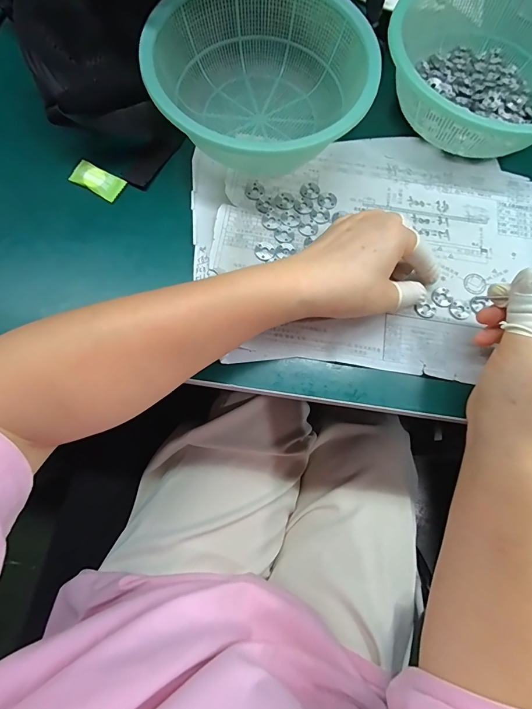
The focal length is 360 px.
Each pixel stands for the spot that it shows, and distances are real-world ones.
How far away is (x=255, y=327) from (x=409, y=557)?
1.192 feet

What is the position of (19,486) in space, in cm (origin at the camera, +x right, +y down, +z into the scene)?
(-15.6, 8.4, 22.4)

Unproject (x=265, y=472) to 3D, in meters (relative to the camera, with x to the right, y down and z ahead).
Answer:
(0.000, 0.145, 0.437)

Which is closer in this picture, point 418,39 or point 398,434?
point 418,39

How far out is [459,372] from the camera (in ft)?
0.923

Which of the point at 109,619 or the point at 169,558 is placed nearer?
the point at 109,619

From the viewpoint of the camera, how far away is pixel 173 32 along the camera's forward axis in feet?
1.006

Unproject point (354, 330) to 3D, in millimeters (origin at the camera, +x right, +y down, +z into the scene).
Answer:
(72, -19, 288)

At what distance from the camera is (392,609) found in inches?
15.76

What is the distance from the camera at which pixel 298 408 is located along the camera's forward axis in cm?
47.0

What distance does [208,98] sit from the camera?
34.4 cm

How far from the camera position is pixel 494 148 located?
0.327m

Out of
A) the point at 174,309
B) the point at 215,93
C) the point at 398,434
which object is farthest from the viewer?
the point at 398,434

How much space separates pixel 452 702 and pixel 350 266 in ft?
0.967

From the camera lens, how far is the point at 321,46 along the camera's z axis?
333mm

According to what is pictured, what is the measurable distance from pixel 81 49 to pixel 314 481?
0.518 meters

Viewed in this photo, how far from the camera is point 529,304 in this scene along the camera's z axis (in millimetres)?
227

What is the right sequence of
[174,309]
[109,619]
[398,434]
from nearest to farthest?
[174,309] → [109,619] → [398,434]

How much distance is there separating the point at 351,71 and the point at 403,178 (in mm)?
102

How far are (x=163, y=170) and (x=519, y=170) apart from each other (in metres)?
0.337

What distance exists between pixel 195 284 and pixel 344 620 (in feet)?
1.313

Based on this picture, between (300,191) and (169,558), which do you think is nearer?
(300,191)

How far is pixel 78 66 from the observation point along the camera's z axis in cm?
28.9
